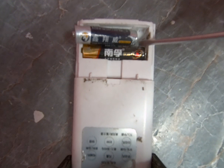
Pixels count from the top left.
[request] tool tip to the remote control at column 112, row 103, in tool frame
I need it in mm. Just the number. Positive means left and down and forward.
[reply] [-2, -45, 7]
